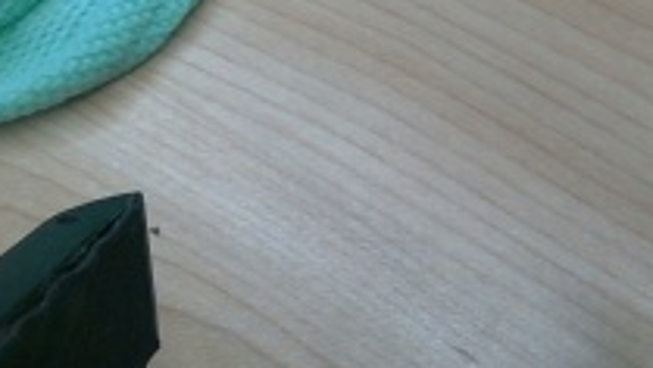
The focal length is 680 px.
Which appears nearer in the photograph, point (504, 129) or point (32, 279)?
point (32, 279)

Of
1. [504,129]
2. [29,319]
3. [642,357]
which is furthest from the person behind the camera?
[504,129]

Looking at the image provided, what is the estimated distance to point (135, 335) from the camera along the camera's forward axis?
0.088 metres

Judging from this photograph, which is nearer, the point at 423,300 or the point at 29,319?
the point at 29,319

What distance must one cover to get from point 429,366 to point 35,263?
0.072 m

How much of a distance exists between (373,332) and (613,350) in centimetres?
4.4

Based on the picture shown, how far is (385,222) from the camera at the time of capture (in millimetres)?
133

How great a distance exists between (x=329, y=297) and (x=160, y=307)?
32 millimetres

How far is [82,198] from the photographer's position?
0.142 m

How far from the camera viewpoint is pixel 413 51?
148 mm

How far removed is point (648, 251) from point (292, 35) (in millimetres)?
88

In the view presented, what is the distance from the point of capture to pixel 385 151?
0.457 ft

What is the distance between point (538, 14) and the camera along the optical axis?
5.88 inches

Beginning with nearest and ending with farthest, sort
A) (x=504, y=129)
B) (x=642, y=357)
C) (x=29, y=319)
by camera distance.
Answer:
1. (x=29, y=319)
2. (x=642, y=357)
3. (x=504, y=129)

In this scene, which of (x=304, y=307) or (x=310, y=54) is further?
(x=310, y=54)

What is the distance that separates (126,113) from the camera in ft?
0.487

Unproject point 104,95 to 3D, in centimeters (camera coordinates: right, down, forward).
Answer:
(-4.7, -1.9, 15.1)

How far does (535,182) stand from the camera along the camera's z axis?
134mm

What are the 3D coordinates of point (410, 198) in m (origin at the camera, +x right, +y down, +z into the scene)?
(0.017, 0.003, 0.135)

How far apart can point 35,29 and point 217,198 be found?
55 millimetres

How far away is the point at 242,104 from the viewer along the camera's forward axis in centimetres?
14.7

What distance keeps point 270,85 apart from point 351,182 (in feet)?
0.095

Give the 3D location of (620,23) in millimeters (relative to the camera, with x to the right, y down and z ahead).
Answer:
(66, -36, 147)
